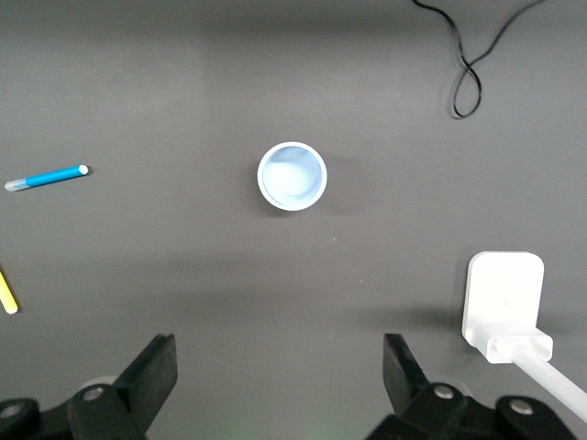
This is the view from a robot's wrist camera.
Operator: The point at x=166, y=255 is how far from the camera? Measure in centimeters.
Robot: 59.2 centimeters
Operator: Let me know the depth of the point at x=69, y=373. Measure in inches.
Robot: 25.1 inches
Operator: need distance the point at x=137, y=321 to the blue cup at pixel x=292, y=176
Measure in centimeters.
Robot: 37.1 centimeters
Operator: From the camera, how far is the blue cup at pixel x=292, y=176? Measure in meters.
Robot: 0.559 meters
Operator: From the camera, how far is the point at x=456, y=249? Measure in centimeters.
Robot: 58.8 centimeters
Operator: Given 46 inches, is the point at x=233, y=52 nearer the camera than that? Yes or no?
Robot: Yes
